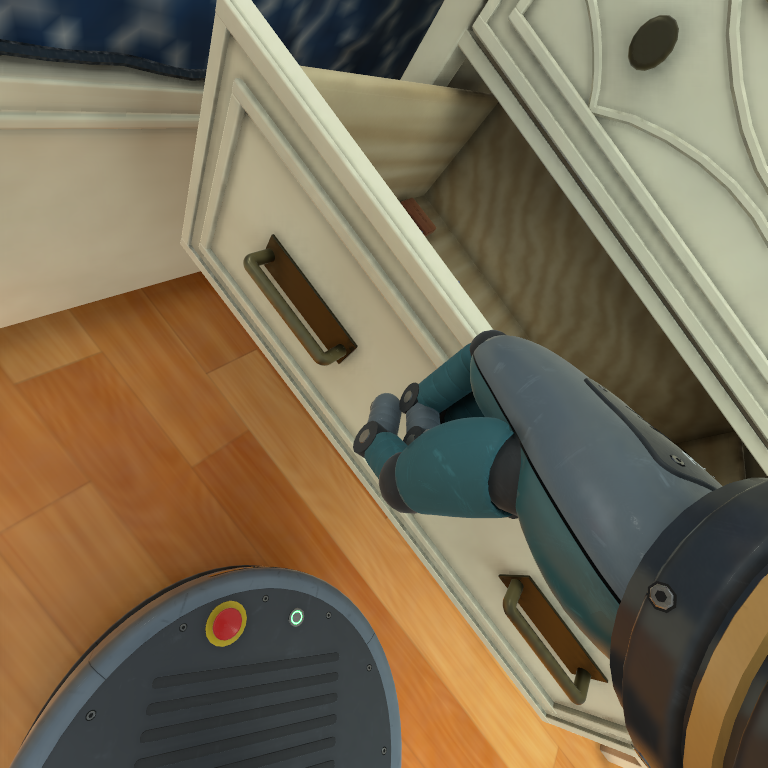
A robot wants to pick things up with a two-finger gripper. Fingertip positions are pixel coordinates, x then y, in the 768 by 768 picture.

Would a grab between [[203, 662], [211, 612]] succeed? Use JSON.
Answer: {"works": false, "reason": "slips"}

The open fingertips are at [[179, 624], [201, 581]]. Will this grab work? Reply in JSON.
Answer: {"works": false, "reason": "misses"}

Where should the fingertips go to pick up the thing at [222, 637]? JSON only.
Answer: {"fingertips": [[210, 649], [241, 599]]}

